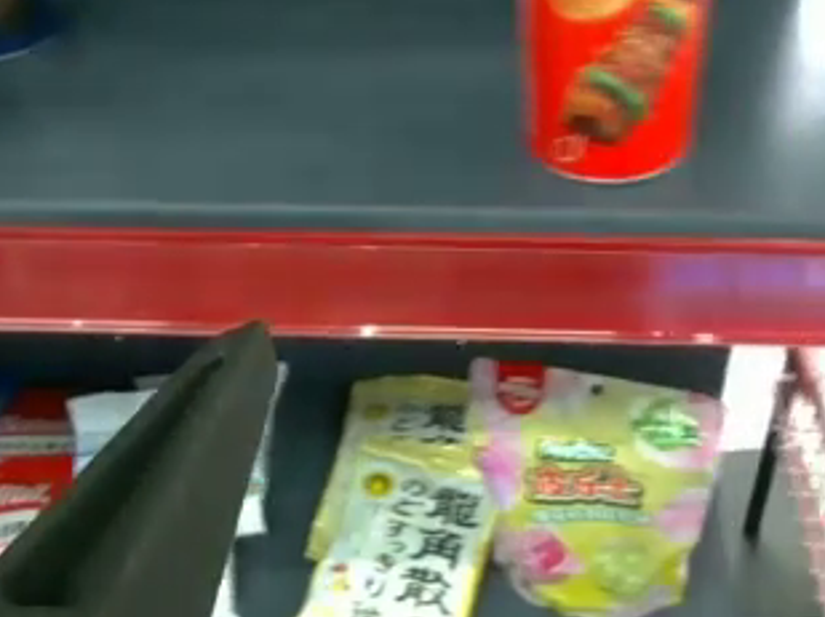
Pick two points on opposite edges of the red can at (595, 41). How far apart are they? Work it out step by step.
Actual size ~ 6.3 cm
Edges: (527, 41), (706, 41)
Size in the image = 706 - 527 = 179 px
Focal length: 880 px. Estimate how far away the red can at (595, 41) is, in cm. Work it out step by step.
Distance = focal length * actual size / size in the image = 880 * 6.3 / 179 = 31.0 cm
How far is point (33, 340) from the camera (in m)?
0.811
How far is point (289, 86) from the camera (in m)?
0.397
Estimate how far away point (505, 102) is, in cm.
38.3
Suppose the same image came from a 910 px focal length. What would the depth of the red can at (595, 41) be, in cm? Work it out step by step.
Distance = focal length * actual size / size in the image = 910 * 6.3 / 179 = 32.0 cm
